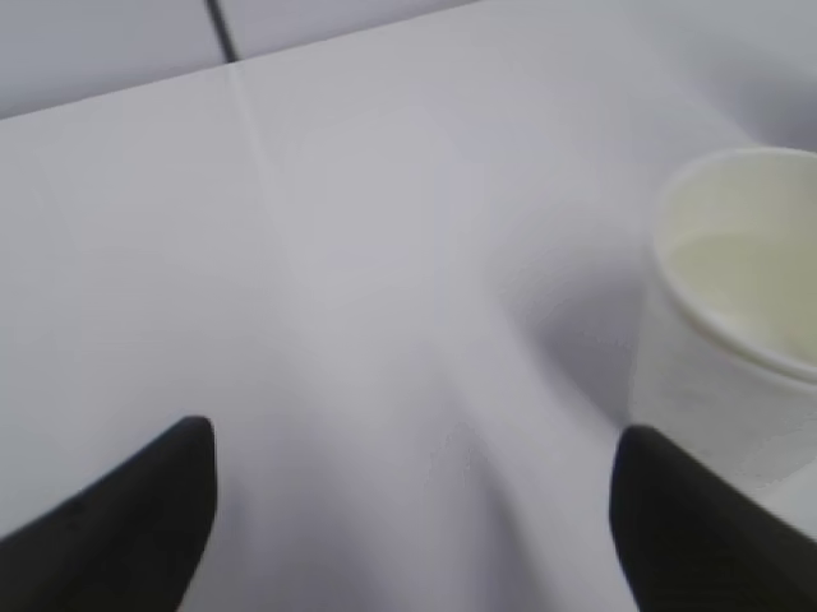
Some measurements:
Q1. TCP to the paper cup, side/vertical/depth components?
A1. right: 70mm / up: 2mm / forward: 27mm

